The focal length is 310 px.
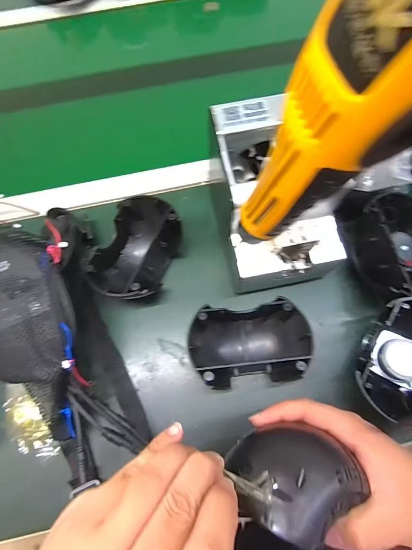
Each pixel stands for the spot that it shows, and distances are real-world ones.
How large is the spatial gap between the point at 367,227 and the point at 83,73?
30.28 inches

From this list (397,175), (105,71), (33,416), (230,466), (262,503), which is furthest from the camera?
(105,71)

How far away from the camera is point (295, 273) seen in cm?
36.9

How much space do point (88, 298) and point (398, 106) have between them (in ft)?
1.306

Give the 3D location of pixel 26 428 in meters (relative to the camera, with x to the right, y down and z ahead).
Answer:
(-0.214, 0.183, 0.366)

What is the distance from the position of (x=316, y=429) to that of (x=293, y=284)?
0.683 feet

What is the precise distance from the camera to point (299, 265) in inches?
14.06

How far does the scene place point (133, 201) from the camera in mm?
397

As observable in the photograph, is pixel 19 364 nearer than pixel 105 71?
Yes

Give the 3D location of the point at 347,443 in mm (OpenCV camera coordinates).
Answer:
(112, 134, 244)

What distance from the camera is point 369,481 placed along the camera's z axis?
224 millimetres

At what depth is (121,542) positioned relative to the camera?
0.146m

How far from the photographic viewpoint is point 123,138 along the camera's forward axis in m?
0.878

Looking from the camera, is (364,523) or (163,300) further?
(163,300)

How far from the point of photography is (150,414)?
0.373 m

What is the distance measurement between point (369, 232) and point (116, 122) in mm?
742

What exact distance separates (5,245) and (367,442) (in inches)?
15.53

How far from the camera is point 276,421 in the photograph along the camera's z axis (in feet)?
0.852

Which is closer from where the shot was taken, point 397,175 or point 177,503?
point 177,503

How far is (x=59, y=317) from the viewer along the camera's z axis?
1.019 ft

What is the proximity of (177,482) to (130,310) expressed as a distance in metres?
0.267

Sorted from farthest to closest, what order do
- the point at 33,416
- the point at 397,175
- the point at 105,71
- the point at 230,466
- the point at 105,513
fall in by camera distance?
the point at 105,71 → the point at 33,416 → the point at 397,175 → the point at 230,466 → the point at 105,513

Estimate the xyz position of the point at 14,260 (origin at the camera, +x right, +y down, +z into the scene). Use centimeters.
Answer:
(-20.6, -1.6, 33.1)
